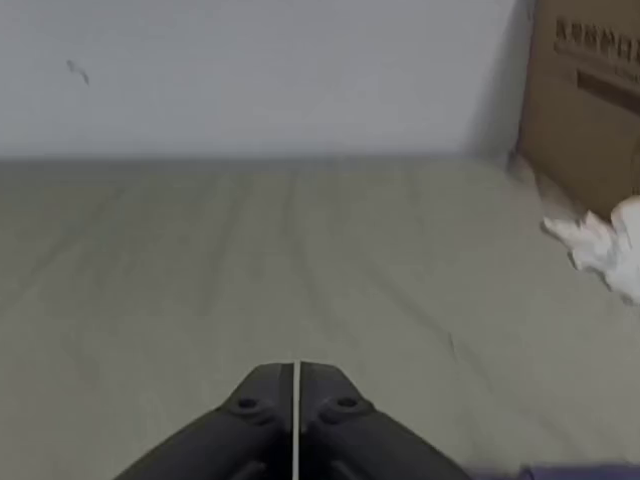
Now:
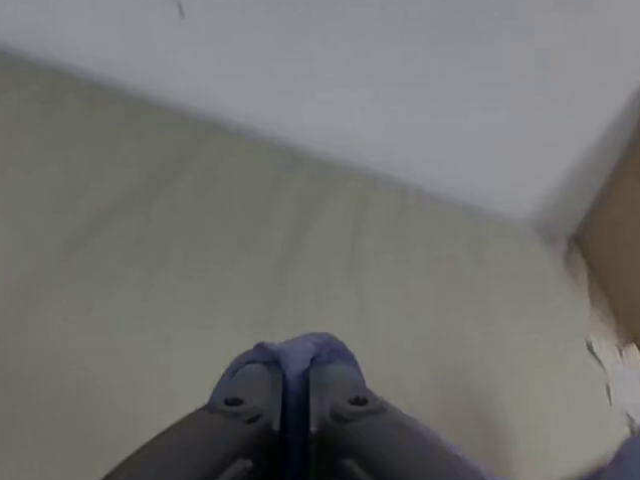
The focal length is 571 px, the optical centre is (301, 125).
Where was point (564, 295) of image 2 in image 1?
[510, 198]
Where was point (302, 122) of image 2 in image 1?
[222, 135]
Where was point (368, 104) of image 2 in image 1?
[273, 98]
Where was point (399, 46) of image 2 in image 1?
[279, 38]
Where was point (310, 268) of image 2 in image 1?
[247, 243]
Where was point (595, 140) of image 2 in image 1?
[495, 55]
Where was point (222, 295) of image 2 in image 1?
[167, 283]
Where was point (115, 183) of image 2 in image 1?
[61, 229]
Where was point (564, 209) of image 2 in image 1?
[496, 127]
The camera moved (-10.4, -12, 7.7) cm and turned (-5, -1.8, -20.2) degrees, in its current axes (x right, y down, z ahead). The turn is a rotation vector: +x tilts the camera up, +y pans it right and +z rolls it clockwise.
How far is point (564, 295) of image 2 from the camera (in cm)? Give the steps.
In image 1: (510, 198)
Lens distortion: too large to triangulate
Estimated depth ≈ 89.3 cm
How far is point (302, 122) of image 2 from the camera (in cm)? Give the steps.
In image 1: (222, 135)
Lens distortion: small
Without the rotation = (222, 135) rotated by (5, 1.8, 20.2) degrees = (250, 61)
Parallax in y = 61 − 122 = -61 px
Pixels from centre = 61 − 125 = -64 px
Depth = (focal length × move down − pixels from centre × move ahead) ÷ parallax = (571 × (-12) − (-64) × 7.7) ÷ (-61) = (-6852 − (-492.8)) ÷ (-61) = -6359.2 ÷ (-61) = 104.2 cm
